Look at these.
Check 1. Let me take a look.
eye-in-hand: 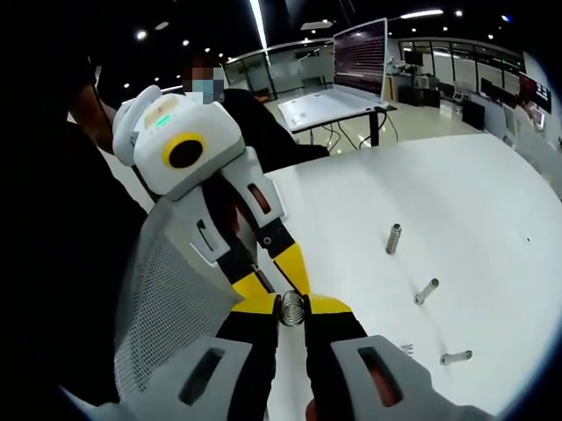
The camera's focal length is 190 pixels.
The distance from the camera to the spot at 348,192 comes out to 38.6 centimeters.
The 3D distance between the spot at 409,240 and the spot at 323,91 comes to 62.8 centimeters.
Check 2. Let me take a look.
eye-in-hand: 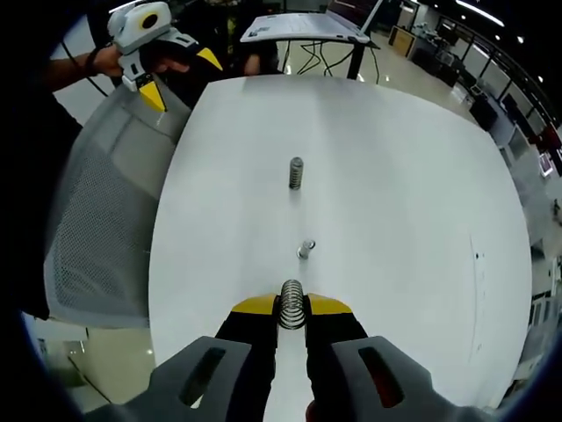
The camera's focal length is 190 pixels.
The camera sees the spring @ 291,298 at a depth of 11.7 centimeters.
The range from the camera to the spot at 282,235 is 23.4 centimeters.
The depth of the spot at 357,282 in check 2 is 21.2 centimeters.
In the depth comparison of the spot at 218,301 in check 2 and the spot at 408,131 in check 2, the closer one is the spot at 218,301 in check 2.
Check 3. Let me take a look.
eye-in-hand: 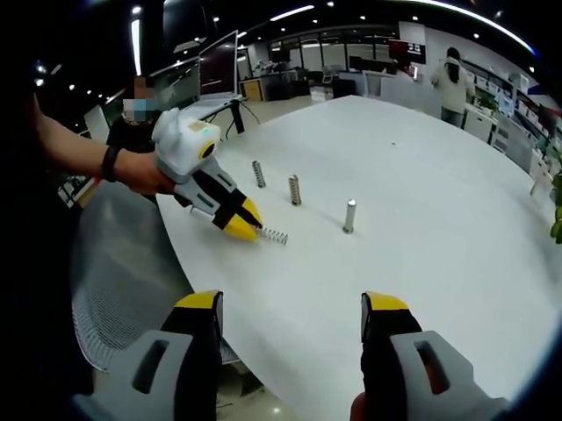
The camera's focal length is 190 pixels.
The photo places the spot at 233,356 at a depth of 17.1 centimeters.
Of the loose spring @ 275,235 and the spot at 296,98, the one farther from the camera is the spot at 296,98.
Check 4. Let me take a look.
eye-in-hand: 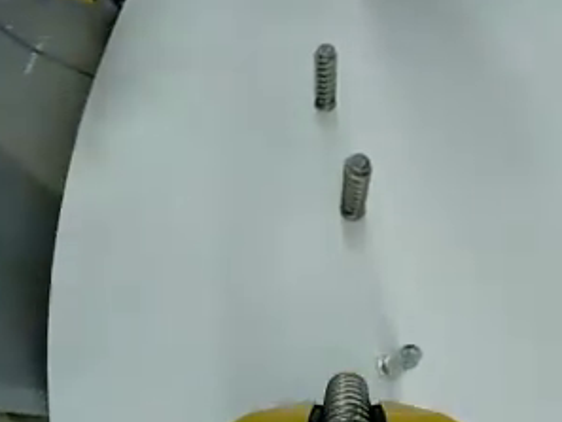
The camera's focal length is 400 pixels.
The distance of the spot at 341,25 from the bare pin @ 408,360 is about 31.0 centimeters.
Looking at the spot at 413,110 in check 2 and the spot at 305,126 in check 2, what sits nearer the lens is the spot at 305,126 in check 2.
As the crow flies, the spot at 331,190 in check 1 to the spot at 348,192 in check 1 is 4.0 centimeters.
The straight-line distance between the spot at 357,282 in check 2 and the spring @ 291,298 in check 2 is 13.1 centimeters.
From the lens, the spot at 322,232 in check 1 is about 32.5 centimeters away.
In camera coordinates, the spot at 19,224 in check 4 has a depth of 32.8 centimeters.
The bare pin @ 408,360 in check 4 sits 16.3 centimeters from the camera.
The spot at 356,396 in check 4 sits 12.0 centimeters from the camera.
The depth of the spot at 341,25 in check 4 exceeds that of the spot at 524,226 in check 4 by 10.9 centimeters.
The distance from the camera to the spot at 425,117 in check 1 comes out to 254.7 centimeters.
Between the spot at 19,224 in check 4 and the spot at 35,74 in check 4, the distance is 15.8 centimeters.
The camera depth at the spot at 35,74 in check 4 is 35.4 centimeters.
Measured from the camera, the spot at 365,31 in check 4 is 34.6 centimeters away.
